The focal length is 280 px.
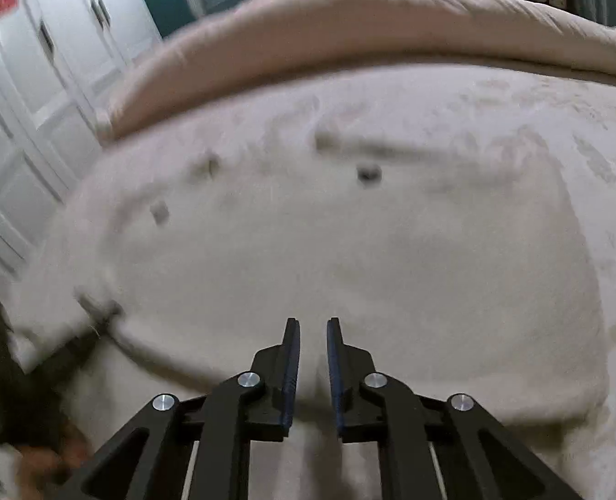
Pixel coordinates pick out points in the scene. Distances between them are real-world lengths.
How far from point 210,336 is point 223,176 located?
0.631 ft

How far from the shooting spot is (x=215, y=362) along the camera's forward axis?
0.532 ft

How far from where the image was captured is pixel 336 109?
0.33 m

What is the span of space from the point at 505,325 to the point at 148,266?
29.3cm

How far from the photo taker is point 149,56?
539mm

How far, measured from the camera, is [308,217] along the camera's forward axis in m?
0.22

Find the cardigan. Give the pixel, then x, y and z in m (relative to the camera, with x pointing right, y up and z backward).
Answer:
(406,276), at (0.059, -0.016, -0.162)

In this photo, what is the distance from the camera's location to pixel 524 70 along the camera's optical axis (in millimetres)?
312

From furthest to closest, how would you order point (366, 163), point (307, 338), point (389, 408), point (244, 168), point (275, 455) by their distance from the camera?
point (244, 168) → point (366, 163) → point (307, 338) → point (275, 455) → point (389, 408)

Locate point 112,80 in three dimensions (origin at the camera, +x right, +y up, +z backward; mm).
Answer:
(-1066, 920, -1045)

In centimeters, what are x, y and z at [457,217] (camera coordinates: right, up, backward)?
(10.4, 2.3, -17.6)

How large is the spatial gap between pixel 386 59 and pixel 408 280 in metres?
0.48

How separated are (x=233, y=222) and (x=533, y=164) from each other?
0.909ft

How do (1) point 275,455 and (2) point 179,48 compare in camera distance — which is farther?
(2) point 179,48

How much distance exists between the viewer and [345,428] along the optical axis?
0.07 m

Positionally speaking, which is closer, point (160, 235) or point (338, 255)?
point (338, 255)

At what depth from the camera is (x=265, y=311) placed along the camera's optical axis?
6.91 inches

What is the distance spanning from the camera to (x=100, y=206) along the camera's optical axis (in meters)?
0.39
